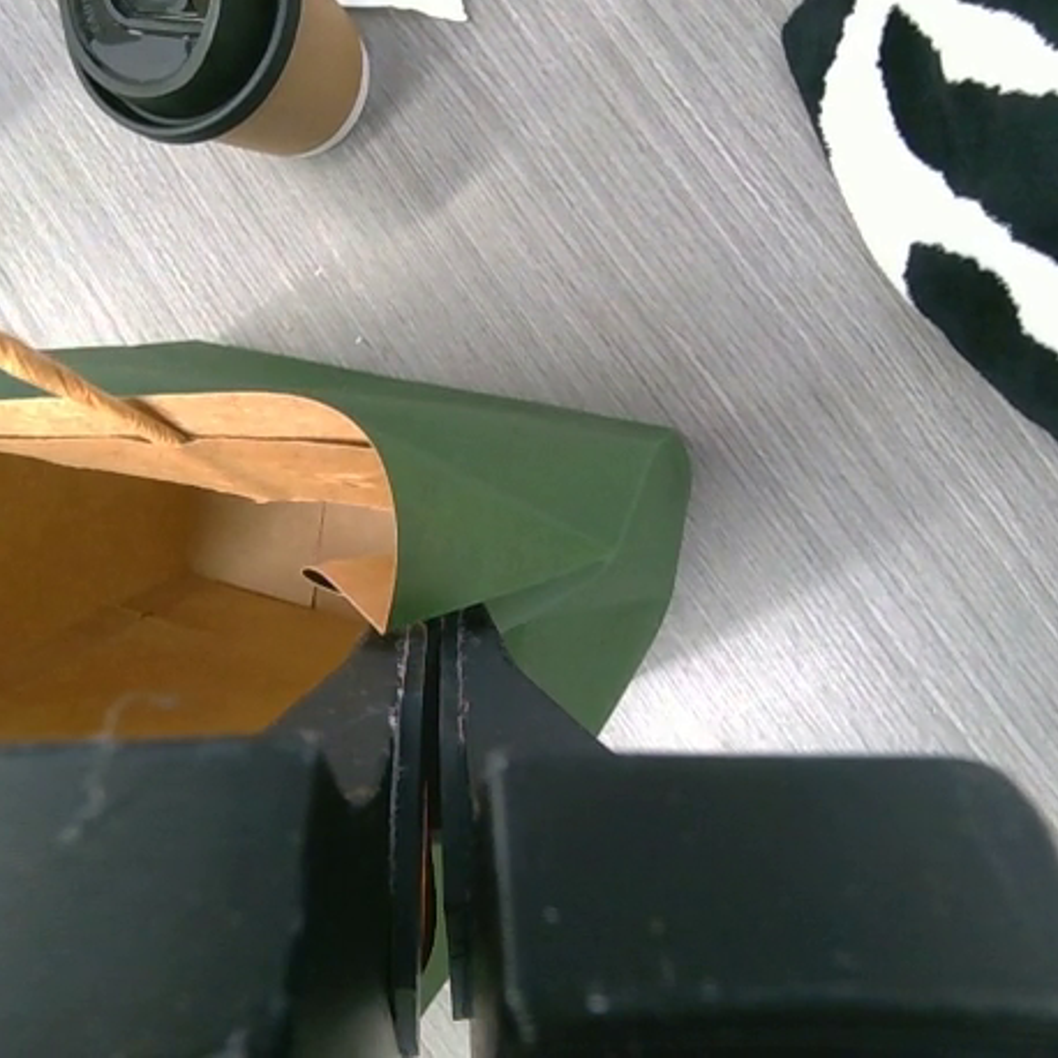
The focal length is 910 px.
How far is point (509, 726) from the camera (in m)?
0.087
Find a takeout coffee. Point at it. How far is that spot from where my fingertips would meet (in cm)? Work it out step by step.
Where the fingertips would meet: pixel (439, 612), depth ≈ 14.9 cm
Takeout coffee: pixel (229, 47), depth ≈ 28.0 cm
Forward = object depth − fingertip depth = 28.0 − 14.9 = 13.1 cm
Right of the fingertips ≈ -6.8 cm
Down from the fingertips ≈ -16.0 cm
Distance = √(forward² + right² + down²) = √(13.1² + (-6.8)² + (-16.0)²) = 21.8 cm
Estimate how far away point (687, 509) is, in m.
0.351
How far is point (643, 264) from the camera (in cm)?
34.6
